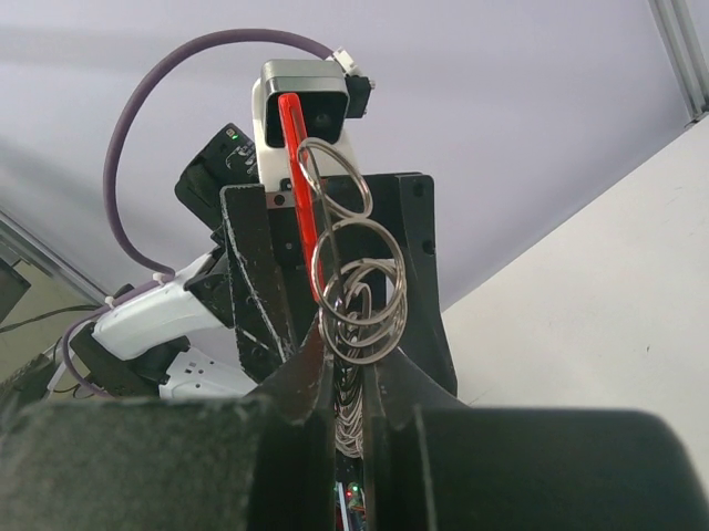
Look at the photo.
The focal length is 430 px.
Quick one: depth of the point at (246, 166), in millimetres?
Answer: approximately 292mm
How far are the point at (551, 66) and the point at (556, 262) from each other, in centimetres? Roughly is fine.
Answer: approximately 32cm
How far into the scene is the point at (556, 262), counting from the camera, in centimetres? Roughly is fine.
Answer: approximately 68cm
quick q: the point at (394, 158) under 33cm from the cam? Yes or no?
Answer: no
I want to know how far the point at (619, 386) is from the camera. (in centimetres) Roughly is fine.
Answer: approximately 47cm
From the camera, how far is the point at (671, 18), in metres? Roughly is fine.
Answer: approximately 0.68m
